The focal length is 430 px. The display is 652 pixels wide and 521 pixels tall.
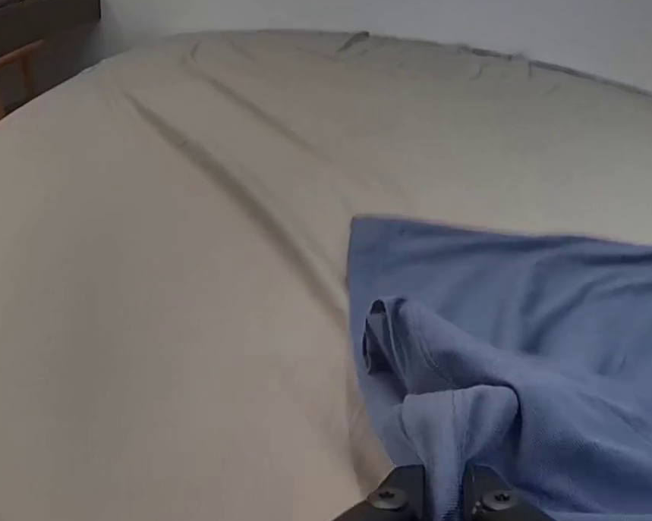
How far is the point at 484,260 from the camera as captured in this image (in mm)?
336

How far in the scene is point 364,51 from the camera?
1.057m

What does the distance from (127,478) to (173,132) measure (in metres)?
0.496

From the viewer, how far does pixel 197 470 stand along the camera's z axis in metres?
0.217

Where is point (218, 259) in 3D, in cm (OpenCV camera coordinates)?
(-9.1, -0.1, 36.3)

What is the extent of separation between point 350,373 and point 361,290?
7.7 cm

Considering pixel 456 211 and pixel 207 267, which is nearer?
pixel 207 267

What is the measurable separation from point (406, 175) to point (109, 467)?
405 millimetres

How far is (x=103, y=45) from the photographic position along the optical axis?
1.393m

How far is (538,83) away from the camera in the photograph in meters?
0.933

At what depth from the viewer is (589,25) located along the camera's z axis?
3.496ft

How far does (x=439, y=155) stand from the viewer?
533 mm

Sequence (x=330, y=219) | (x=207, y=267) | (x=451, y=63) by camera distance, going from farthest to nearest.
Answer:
(x=451, y=63) > (x=330, y=219) > (x=207, y=267)

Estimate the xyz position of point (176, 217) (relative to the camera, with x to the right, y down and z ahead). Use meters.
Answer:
(-0.148, -0.043, 0.416)

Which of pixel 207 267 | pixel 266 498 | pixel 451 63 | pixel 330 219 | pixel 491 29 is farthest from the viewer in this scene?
pixel 491 29

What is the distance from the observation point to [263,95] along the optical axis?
729 mm

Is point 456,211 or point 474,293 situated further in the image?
point 456,211

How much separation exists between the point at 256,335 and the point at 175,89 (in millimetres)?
653

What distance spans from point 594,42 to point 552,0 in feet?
0.662

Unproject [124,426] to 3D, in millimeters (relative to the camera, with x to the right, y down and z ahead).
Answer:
(-128, 97, 240)

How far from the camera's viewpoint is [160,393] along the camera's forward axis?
260 millimetres

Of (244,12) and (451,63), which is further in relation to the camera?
(244,12)

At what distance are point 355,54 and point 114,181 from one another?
753mm
